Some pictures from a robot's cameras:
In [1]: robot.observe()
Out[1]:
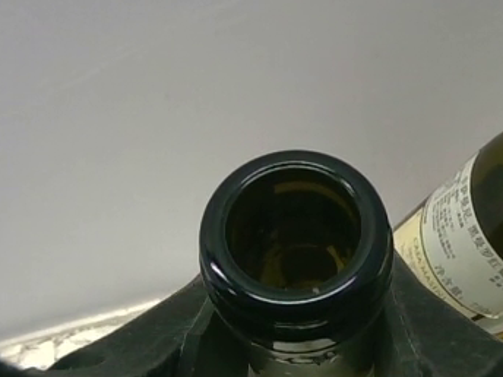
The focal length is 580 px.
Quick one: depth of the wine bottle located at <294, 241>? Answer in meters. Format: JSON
{"estimate_m": 0.119}
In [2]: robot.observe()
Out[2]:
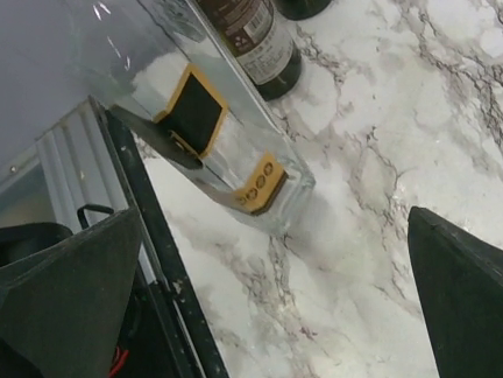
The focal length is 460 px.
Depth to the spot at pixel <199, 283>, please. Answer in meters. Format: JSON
{"estimate_m": 0.431}
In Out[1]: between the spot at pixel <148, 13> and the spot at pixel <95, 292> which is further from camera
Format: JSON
{"estimate": "spot at pixel <95, 292>"}
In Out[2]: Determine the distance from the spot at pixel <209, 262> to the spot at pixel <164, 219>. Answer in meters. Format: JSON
{"estimate_m": 0.085}
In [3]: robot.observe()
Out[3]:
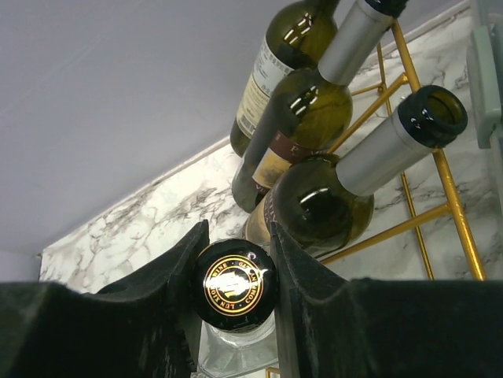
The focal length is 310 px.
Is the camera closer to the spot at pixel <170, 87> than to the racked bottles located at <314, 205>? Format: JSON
{"estimate": false}
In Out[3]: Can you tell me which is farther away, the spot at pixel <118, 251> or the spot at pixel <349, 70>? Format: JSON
{"estimate": "spot at pixel <118, 251>"}
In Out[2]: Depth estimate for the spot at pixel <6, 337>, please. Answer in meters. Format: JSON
{"estimate_m": 0.085}
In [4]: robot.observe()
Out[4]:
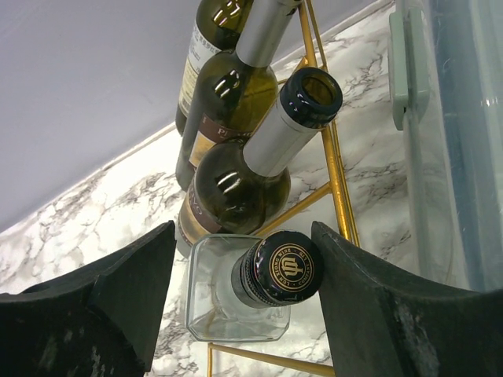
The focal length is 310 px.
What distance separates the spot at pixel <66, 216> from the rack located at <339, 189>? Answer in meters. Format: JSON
{"estimate_m": 0.555}
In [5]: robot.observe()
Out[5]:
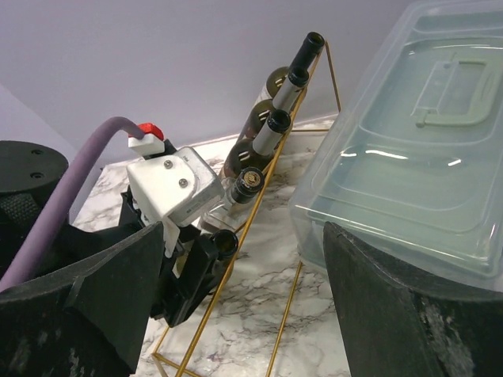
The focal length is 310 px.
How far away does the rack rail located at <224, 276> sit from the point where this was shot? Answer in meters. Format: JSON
{"estimate_m": 0.307}
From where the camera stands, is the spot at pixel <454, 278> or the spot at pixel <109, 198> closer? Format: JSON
{"estimate": "spot at pixel <454, 278>"}
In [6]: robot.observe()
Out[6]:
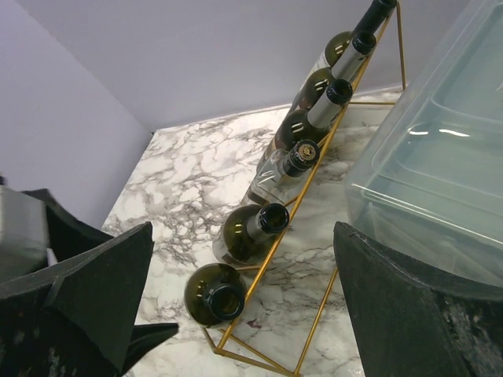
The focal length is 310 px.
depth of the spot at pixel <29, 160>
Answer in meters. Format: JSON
{"estimate_m": 0.713}
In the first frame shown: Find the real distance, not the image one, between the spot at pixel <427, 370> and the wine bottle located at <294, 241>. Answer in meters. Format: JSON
{"estimate_m": 0.054}
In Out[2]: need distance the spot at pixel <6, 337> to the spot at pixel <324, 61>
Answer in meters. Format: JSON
{"estimate_m": 0.424}
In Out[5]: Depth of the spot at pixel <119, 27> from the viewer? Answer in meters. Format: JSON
{"estimate_m": 0.624}
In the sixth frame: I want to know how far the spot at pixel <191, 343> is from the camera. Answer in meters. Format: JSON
{"estimate_m": 0.511}
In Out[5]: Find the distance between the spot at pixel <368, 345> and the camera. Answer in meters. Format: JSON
{"estimate_m": 0.090}
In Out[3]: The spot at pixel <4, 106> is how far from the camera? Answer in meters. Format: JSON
{"estimate_m": 0.394}
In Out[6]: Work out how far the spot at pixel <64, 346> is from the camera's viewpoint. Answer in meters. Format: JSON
{"estimate_m": 0.080}
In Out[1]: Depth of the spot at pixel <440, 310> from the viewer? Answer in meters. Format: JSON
{"estimate_m": 0.093}
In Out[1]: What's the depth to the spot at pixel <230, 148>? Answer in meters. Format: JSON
{"estimate_m": 0.372}
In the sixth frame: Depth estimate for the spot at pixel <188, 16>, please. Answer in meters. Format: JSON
{"estimate_m": 0.642}
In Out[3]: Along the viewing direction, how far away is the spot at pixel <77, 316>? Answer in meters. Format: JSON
{"estimate_m": 0.043}
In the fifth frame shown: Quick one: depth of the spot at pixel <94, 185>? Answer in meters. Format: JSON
{"estimate_m": 0.933}
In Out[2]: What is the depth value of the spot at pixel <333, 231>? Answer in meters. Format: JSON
{"estimate_m": 0.390}
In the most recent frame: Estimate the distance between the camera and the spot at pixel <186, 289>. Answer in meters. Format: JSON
{"estimate_m": 0.357}
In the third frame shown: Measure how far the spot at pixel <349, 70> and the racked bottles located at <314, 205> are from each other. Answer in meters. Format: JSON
{"estimate_m": 0.100}
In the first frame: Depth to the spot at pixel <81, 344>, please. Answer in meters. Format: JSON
{"estimate_m": 0.561}
